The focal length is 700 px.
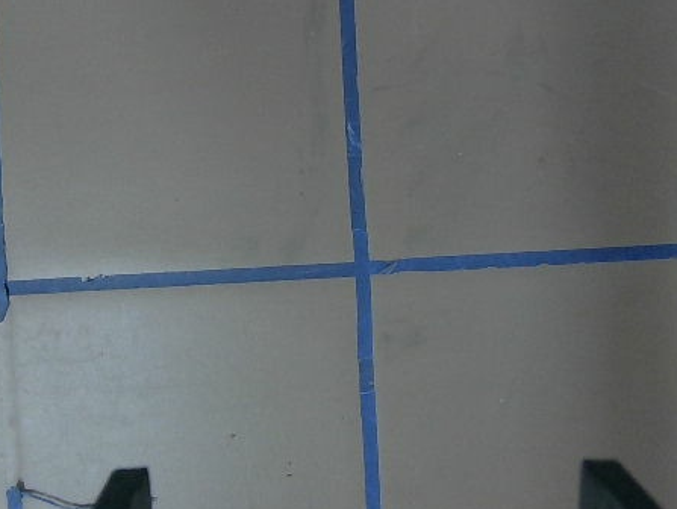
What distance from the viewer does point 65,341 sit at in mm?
477

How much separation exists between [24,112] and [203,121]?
120 millimetres

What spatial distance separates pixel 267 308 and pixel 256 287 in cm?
1.6

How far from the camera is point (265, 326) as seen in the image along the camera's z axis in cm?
48.0

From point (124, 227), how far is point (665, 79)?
37.6 cm

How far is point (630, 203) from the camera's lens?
482 millimetres

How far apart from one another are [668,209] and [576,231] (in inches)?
2.50

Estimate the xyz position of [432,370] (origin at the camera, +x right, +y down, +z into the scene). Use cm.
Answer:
(6.4, 7.9, 48.7)

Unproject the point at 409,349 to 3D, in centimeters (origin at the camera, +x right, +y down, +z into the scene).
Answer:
(4.8, 6.4, 48.5)

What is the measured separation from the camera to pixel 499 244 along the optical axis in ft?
1.578

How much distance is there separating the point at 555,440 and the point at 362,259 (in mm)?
181

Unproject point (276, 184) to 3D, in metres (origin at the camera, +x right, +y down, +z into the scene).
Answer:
(-0.042, -0.048, 0.472)

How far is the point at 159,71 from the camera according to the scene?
1.519 ft

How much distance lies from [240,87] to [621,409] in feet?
1.114

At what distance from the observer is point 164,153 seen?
1.535ft

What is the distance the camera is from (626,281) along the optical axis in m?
0.486

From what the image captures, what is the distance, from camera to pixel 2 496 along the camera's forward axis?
48.4 cm

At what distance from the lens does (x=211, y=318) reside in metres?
0.479
